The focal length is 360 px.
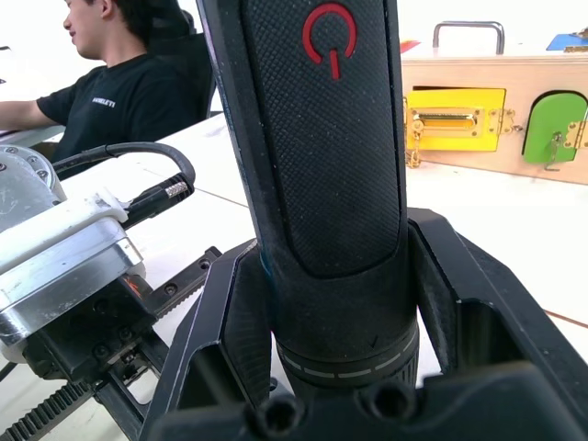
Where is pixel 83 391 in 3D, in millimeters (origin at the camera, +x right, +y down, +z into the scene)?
(-76, 62, 127)

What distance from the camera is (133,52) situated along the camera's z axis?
0.874 metres

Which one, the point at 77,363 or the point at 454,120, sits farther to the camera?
the point at 454,120

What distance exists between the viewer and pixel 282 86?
6.1 cm

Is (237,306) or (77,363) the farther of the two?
(77,363)

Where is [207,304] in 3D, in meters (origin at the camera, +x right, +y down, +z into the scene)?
(-0.017, 0.017, 0.070)

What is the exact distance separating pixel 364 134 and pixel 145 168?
45.9cm

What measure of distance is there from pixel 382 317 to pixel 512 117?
1.114 ft

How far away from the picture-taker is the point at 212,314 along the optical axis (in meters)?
0.066

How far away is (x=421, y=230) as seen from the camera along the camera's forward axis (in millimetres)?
76

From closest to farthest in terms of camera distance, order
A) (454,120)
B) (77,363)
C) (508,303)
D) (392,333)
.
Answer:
(508,303), (392,333), (77,363), (454,120)

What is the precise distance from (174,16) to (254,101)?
3.183ft

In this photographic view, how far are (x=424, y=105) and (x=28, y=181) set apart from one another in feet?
1.155

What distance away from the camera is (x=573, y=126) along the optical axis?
0.311 m

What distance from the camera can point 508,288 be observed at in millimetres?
63

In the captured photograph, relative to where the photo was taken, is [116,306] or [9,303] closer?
[9,303]

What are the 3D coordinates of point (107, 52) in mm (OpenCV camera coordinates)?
(-471, -411, 886)

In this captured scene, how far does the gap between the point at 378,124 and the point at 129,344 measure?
120mm

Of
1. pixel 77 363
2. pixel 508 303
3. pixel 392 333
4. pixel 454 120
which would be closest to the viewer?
pixel 508 303

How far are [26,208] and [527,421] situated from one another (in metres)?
0.163

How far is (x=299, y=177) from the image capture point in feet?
0.216

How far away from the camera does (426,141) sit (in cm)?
39.3

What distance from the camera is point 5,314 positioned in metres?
0.090
